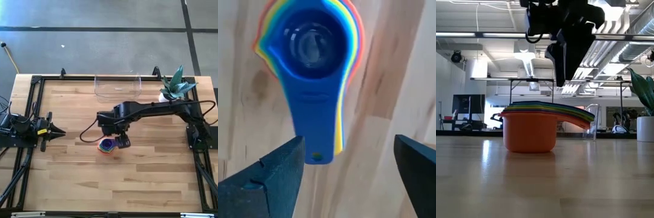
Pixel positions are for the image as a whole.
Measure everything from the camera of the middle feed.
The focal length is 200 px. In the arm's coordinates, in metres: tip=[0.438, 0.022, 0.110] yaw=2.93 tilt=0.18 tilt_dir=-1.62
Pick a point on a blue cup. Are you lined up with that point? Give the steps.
Blue cup: pixel (311, 49)
Going straight down, the gripper lands at: (345, 107)
Offset right in the image ~ -0.028 m
Offset up in the image ~ 0.056 m
Image right, in the arm's axes = (cos(yaw), sin(yaw)) = (cos(2.93), sin(2.93)) = (-0.978, 0.210)
Image up, in the arm's axes = (-sin(yaw), cos(yaw)) = (-0.210, -0.978)
Move = offset right * image right + offset up * image up = -0.028 * (-0.978, 0.210) + 0.056 * (-0.210, -0.978) = (0.016, -0.061) m
Goal = tip + move = (0.438, 0.022) + (0.016, -0.061) = (0.454, -0.039) m
Distance to move = sqrt(0.016**2 + (-0.061)**2) = 0.063 m
Lined up (within 0.02 m)? 0.063 >= 0.02, so no
